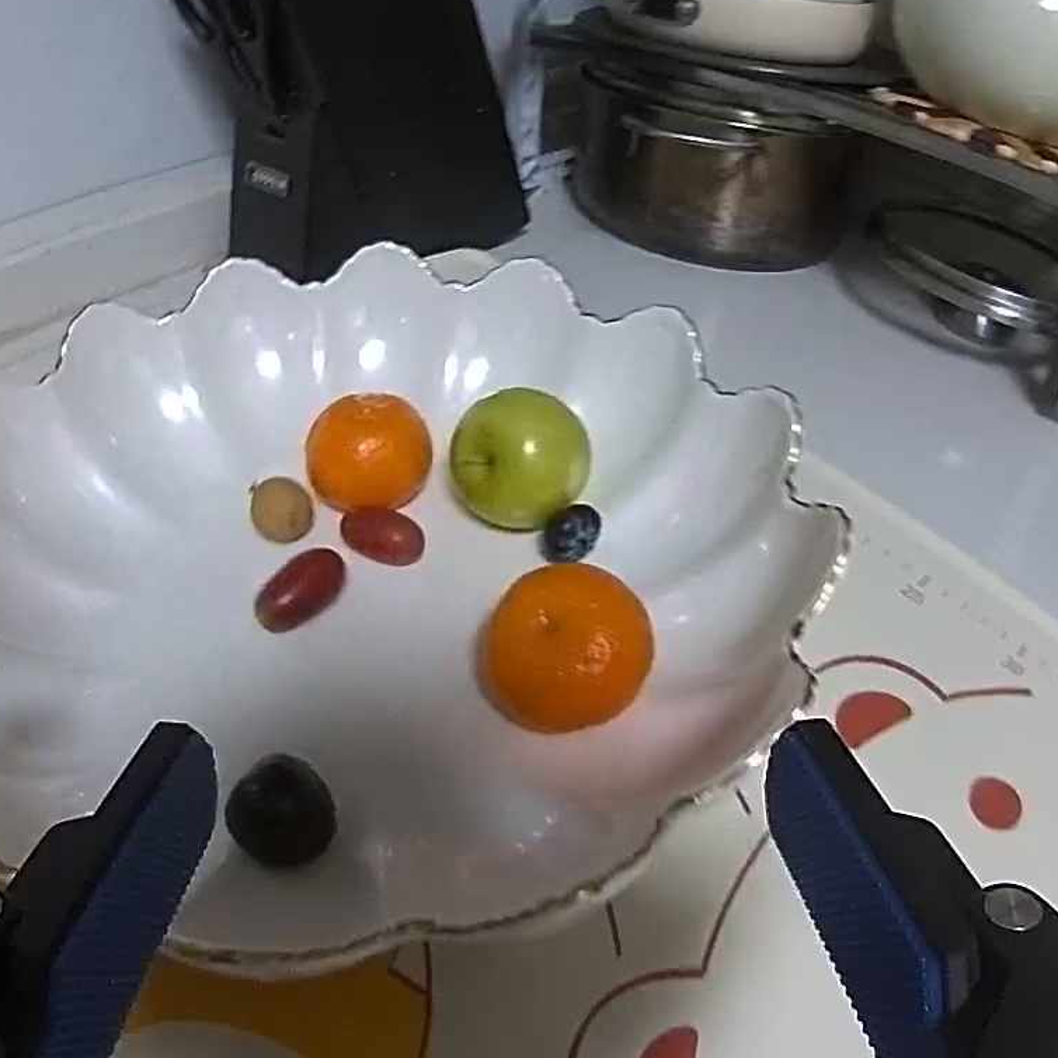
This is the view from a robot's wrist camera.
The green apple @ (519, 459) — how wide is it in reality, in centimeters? about 5.0 centimeters
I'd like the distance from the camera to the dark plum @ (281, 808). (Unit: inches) about 7.8 inches
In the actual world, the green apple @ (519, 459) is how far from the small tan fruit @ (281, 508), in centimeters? about 8.6 centimeters
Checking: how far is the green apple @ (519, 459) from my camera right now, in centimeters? about 28.7 centimeters
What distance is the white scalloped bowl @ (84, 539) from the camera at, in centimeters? about 28.6 centimeters
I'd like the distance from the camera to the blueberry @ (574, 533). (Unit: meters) about 0.287 meters
